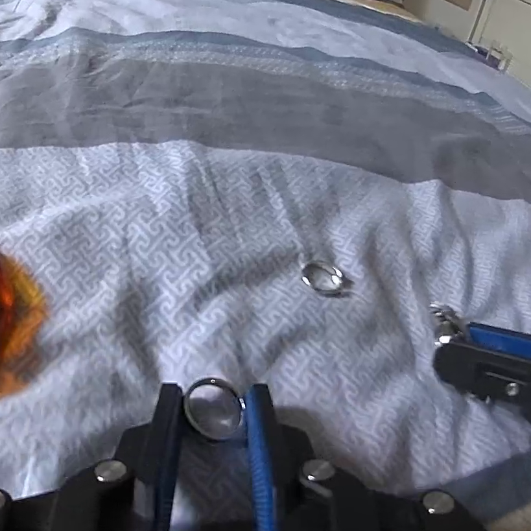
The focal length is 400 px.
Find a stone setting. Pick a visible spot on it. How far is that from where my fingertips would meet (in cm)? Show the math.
Where the fingertips would meet: pixel (215, 395), depth ≈ 13.1 cm
Stone setting: pixel (326, 277), depth ≈ 16.9 cm
Ahead = object depth − fingertip depth = 16.9 − 13.1 = 3.8 cm
Right of the fingertips ≈ 4.8 cm
Down from the fingertips ≈ -4.1 cm
Distance = √(ahead² + right² + down²) = √(3.8² + 4.8² + (-4.1)²) = 7.4 cm
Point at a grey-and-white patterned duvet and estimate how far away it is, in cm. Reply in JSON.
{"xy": [155, 217], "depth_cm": 16.9}
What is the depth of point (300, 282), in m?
0.164
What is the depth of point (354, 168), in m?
0.228
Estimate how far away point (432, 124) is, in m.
0.304
